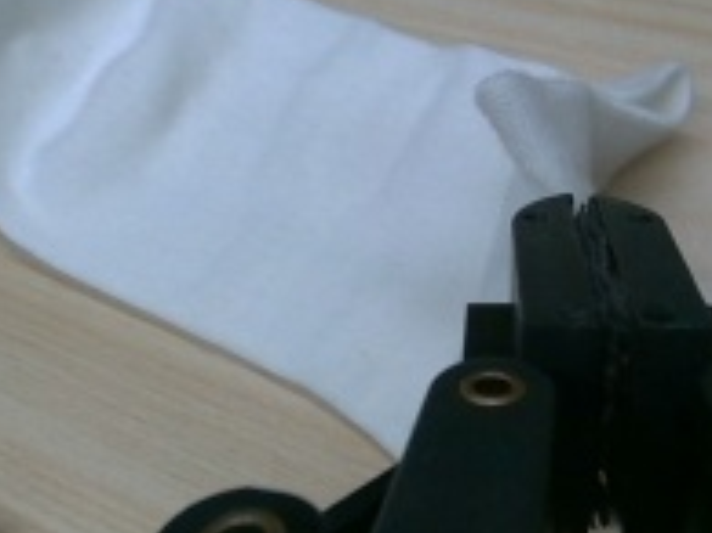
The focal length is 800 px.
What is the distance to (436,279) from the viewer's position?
145 mm

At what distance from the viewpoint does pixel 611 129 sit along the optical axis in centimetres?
12.8

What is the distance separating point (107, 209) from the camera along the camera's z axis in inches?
7.22

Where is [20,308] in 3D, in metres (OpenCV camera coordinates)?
(-0.066, 0.008, 0.177)

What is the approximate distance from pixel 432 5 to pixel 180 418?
0.349 ft

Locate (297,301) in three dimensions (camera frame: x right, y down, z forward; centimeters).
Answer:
(-1.0, 0.6, 15.9)

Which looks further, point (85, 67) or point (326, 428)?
point (85, 67)

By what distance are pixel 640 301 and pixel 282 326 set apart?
95mm

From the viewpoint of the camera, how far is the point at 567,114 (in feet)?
0.332

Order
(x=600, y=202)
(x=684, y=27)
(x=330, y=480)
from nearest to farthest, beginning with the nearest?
(x=600, y=202)
(x=330, y=480)
(x=684, y=27)

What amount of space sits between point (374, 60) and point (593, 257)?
4.25 inches

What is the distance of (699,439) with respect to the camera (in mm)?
68

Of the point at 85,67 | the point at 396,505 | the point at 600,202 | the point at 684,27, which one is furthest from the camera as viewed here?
the point at 85,67

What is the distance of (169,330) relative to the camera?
16.5 cm

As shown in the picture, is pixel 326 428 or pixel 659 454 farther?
pixel 326 428

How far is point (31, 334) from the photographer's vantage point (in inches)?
6.84

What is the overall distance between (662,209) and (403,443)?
0.066 metres

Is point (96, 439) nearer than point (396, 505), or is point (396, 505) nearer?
point (396, 505)

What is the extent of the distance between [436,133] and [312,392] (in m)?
0.058

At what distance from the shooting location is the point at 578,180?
0.102m

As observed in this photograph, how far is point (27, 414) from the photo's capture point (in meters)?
0.165

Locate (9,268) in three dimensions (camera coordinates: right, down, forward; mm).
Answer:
(-71, 0, 183)

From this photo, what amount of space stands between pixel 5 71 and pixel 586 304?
183mm
